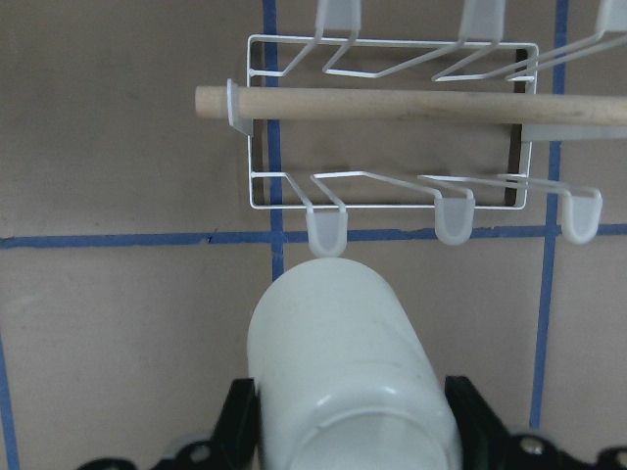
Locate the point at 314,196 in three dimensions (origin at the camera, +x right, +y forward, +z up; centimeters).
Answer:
(-0.4, 37.7, 3.0)

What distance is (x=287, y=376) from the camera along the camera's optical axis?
129 millimetres

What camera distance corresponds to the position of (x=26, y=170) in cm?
35.8

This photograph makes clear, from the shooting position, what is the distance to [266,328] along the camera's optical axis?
0.525 feet

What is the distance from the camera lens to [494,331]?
1.344 ft

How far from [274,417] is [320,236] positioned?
4.36 inches

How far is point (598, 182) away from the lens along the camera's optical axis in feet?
1.289

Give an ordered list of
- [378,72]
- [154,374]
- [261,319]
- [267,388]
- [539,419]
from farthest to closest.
[539,419]
[154,374]
[378,72]
[261,319]
[267,388]

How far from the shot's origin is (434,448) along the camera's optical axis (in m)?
0.121

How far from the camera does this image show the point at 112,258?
37.5 cm

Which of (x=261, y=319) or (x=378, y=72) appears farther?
(x=378, y=72)

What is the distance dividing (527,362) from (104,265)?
1.260 feet

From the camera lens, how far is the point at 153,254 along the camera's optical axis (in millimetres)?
377

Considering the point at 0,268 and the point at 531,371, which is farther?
the point at 531,371

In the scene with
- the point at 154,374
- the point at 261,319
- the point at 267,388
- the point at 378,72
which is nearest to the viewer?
the point at 267,388

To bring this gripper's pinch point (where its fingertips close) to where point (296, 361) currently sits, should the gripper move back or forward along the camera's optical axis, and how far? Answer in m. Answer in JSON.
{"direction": "back", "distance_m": 0.028}

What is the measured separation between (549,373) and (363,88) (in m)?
0.310

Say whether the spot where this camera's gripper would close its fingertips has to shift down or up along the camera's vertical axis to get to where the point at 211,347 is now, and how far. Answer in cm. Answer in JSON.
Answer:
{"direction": "down", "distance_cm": 4.0}

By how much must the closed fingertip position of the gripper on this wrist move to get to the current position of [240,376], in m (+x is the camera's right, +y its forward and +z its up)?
(-0.082, 0.249, -0.071)

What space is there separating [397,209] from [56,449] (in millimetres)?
369

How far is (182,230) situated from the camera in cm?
37.5

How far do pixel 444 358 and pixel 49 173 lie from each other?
0.369m

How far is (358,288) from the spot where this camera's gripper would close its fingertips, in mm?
40

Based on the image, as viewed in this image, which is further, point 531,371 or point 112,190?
point 531,371

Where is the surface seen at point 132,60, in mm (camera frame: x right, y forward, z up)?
(-144, 350, 133)

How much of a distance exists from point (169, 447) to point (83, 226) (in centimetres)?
21.1

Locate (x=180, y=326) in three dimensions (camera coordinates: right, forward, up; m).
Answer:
(-0.119, 0.389, -0.081)
